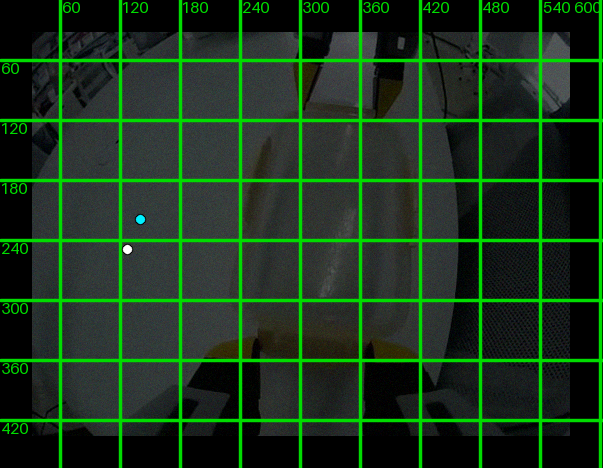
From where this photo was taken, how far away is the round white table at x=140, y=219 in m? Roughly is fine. 0.23 m, roughly.
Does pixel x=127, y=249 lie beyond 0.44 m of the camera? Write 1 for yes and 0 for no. 0
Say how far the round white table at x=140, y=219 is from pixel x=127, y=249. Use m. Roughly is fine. Around 0.04 m.
